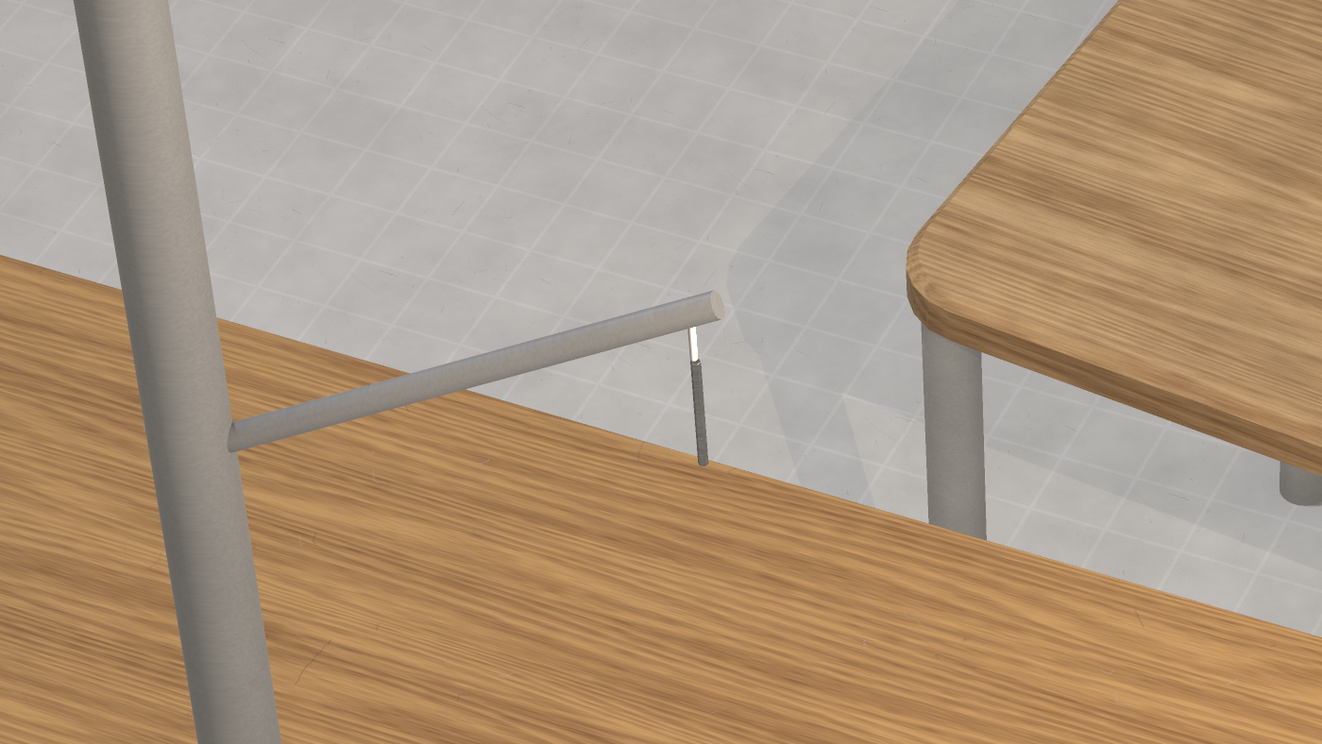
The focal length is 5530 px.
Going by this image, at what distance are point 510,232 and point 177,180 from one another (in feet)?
5.787

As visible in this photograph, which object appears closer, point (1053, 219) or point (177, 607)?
point (177, 607)

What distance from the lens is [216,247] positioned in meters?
3.336

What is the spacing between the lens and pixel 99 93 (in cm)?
154.5

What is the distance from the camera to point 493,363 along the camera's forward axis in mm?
1602

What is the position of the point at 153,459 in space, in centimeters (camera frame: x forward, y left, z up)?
(164.3, 15.1, -2.6)

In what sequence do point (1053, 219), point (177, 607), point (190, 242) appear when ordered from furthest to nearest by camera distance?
point (1053, 219)
point (177, 607)
point (190, 242)

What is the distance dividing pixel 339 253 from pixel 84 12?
70.87 inches

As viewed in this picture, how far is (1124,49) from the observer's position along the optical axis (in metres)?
2.698

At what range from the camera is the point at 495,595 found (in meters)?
2.009

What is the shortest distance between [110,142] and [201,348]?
82mm

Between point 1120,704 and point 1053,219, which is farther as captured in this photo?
point 1053,219

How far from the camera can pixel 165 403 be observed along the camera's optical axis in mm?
1620

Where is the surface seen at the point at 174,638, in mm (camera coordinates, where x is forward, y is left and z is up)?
(2003, 176, -97)

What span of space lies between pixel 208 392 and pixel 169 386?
0.041ft

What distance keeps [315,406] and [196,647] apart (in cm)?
10.5

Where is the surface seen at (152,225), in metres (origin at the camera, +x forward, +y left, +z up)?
(1.573, 0.145, 0.042)

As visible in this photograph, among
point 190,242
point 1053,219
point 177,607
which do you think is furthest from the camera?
point 1053,219

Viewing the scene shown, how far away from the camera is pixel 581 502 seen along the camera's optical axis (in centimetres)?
204.3

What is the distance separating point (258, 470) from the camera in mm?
2066

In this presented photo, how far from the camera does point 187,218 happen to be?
1578 mm

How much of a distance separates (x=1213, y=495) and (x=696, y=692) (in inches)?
47.15
